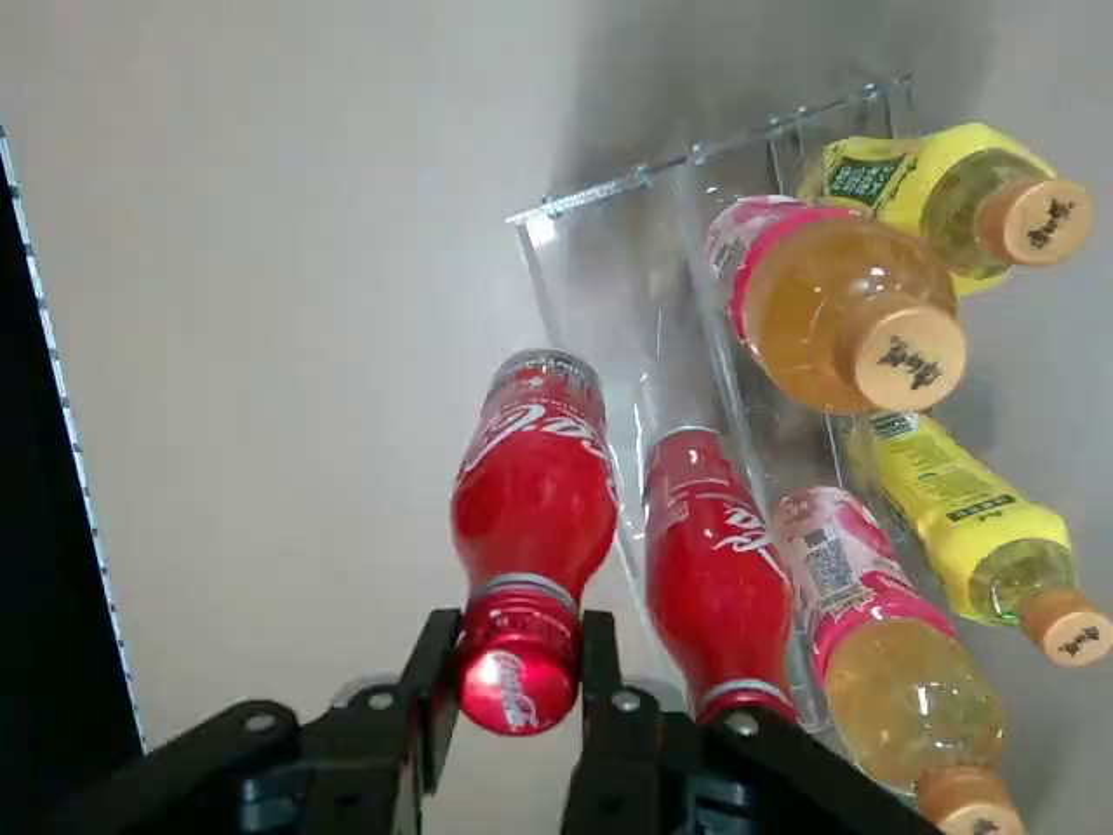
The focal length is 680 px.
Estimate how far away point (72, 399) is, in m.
0.540
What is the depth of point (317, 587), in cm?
58.6
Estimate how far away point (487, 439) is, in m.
0.210
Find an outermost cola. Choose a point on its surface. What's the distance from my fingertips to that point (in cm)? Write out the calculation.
Where the fingertips would meet: pixel (523, 646), depth ≈ 15.6 cm
Outermost cola: pixel (527, 505), depth ≈ 18.1 cm
Ahead = object depth − fingertip depth = 18.1 − 15.6 = 2.5 cm
Right of the fingertips ≈ 0.0 cm
Down from the fingertips ≈ -3.0 cm
Distance = √(ahead² + right² + down²) = √(2.5² + 0.0² + (-3.0)²) = 3.9 cm
